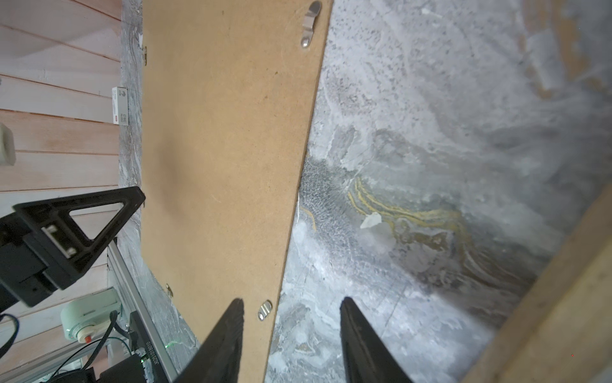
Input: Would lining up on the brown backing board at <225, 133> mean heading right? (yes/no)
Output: no
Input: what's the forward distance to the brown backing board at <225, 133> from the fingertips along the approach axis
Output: about 13.2 cm
